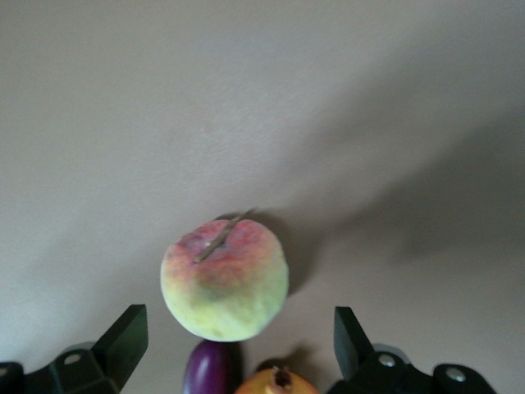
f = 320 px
1. Is the peach at pixel (224,280) to your left, gripper-wise? True or false?
True
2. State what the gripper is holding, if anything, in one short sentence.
The gripper's jaws are open and don't appear to be holding anything.
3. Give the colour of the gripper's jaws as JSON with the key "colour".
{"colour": "black"}
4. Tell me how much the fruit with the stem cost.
I can't tell what it cost from a photo.
